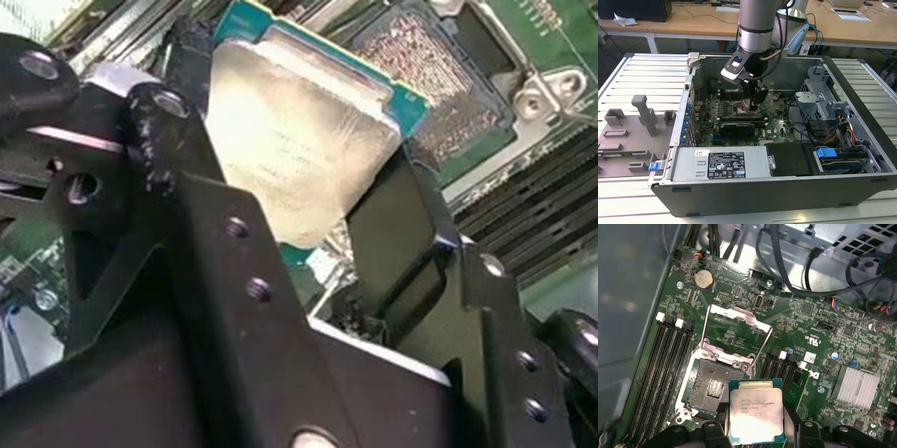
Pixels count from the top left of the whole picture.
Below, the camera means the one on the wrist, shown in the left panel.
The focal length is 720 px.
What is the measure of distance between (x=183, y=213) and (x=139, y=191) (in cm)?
1.6

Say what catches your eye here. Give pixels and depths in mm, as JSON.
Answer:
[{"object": "cpu", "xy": [298, 139], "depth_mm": 143}]

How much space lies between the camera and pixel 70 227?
0.10 metres

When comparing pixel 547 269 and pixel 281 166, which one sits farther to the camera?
pixel 547 269

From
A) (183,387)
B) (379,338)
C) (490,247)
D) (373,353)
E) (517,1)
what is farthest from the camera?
(490,247)

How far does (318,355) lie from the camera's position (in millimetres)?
75

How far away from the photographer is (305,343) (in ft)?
0.25

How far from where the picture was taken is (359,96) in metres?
0.14

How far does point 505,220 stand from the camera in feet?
0.78

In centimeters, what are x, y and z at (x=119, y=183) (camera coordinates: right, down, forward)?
(-2.6, -0.6, 10.3)

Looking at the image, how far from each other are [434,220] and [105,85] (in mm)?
62

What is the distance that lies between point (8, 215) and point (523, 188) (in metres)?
0.17

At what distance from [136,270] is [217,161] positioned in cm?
2.0

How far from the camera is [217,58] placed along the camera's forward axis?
0.13m

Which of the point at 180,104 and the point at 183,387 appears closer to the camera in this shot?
the point at 183,387

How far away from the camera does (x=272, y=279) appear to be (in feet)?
0.27

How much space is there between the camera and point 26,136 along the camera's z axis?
0.09 meters

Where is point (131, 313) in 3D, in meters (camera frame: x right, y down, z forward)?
(-0.022, 0.012, 0.093)
